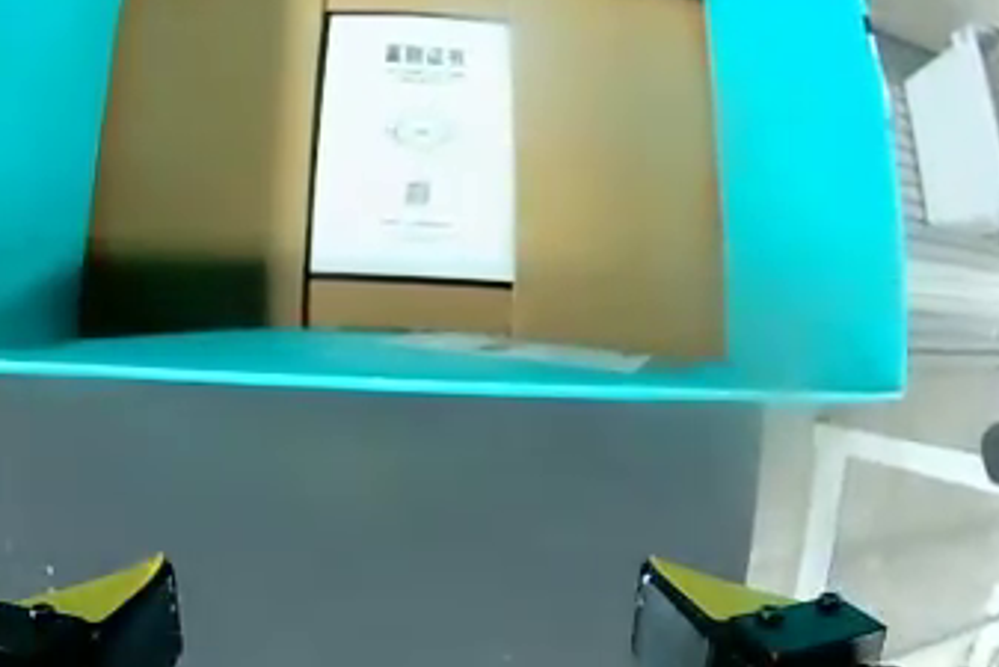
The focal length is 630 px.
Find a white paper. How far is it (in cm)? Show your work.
Position in the image: (413, 200)
Edges: (318, 142), (510, 152)
Apparent size = sqrt((510 - 318)^2 + (152 - 142)^2) = 192 px
Physical size: about 11.1 cm
Depth = focal length * physical size / apparent size = 630 * 11.1 / 192 = 36.4 cm
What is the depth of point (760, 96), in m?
0.289
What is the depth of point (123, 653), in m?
0.086
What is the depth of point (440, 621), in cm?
35.1
